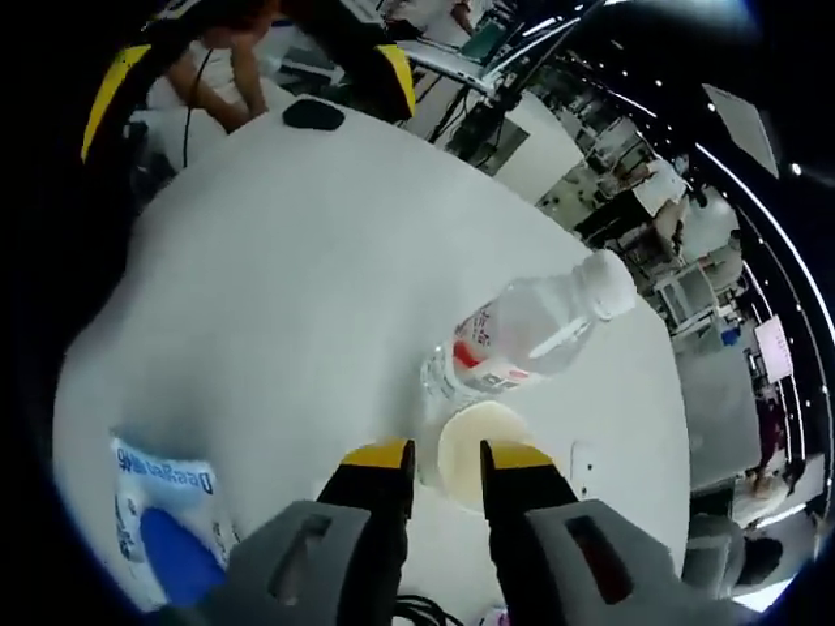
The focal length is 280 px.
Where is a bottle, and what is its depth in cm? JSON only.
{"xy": [526, 335], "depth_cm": 14.4}
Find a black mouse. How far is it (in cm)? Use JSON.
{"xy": [305, 114], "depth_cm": 31.6}
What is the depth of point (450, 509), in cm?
19.8
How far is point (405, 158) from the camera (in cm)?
39.2
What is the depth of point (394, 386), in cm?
22.9
